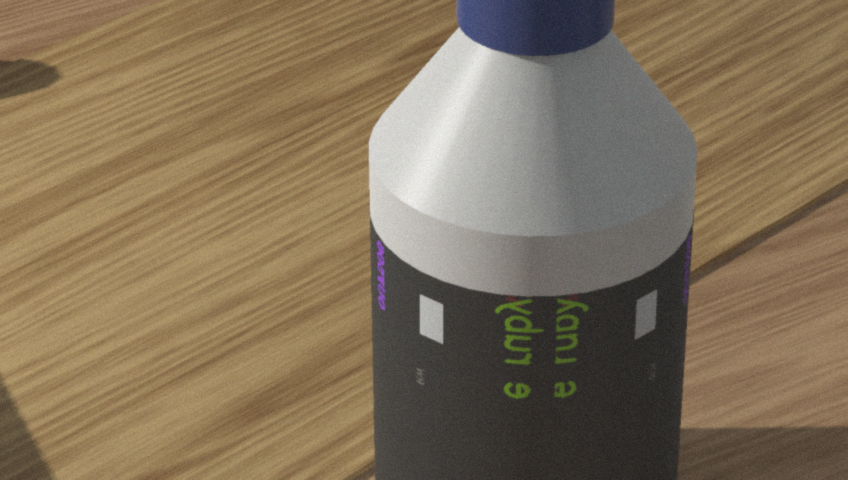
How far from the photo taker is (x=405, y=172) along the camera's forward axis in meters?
0.488

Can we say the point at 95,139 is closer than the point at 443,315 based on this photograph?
No

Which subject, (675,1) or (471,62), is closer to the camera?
(471,62)

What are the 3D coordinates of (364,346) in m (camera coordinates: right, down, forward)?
(-0.014, 0.025, 0.607)

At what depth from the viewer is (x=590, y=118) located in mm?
479

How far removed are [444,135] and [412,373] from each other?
2.05 inches

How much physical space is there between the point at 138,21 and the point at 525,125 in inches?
11.32

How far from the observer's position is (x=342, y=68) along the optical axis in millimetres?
719

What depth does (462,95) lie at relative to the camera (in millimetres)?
482

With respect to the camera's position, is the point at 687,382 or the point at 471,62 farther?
the point at 687,382

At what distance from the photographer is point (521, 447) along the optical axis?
0.503 meters

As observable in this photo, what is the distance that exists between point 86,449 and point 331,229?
4.10 inches

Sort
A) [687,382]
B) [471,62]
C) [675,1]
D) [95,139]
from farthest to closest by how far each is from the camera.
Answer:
[675,1] → [95,139] → [687,382] → [471,62]

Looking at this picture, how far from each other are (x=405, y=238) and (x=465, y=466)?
0.051m

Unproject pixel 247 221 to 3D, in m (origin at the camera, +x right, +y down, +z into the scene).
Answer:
(-0.045, -0.005, 0.653)

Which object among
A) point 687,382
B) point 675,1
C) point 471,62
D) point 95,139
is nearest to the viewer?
point 471,62

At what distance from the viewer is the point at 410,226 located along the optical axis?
488mm

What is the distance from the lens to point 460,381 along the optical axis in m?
0.499

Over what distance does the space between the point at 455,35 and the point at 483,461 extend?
0.085 m

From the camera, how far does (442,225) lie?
0.481 m

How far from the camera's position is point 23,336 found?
0.611 metres

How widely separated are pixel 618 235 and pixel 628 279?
1.1 centimetres

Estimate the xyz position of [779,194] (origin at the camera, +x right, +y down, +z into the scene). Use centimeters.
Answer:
(9.2, -1.2, 66.2)
